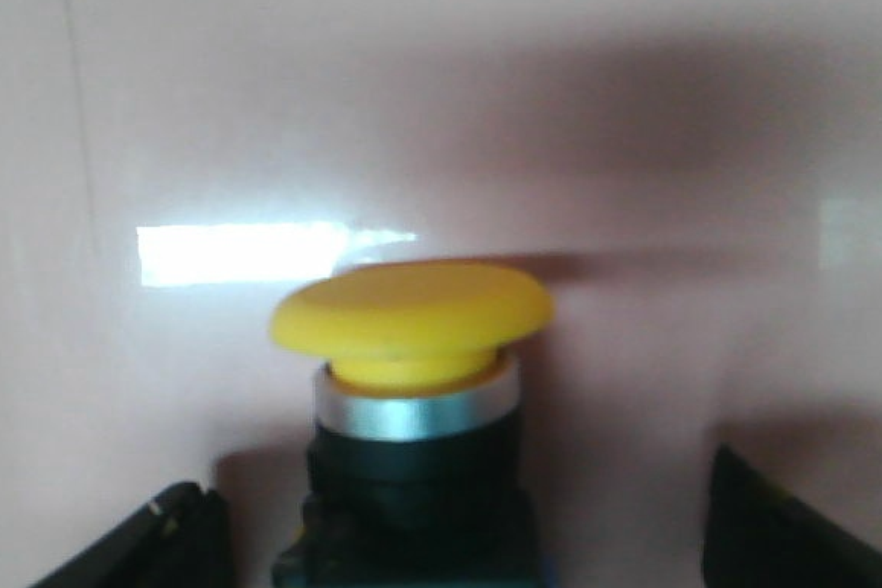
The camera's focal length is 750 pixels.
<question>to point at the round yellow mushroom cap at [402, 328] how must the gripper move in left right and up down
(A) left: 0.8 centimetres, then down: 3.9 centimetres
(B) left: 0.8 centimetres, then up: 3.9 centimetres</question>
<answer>(B) left: 0.8 centimetres, then up: 3.9 centimetres</answer>
